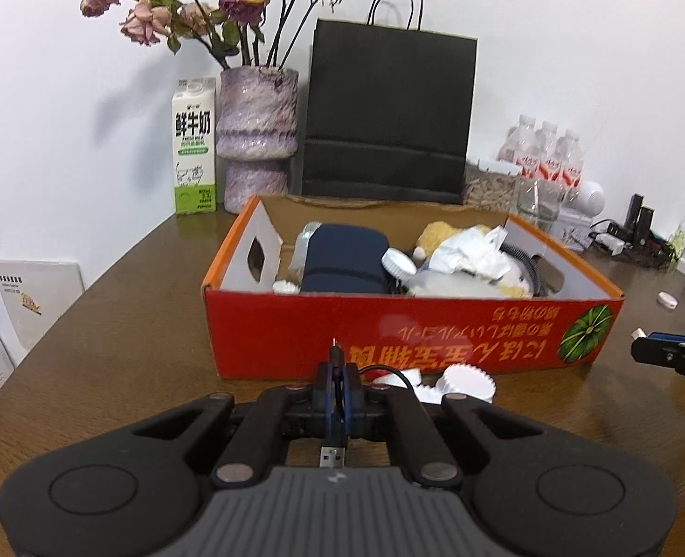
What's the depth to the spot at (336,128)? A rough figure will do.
49 centimeters

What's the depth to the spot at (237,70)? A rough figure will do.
43 centimeters

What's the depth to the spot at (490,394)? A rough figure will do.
20 centimeters

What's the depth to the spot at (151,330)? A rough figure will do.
26 centimeters

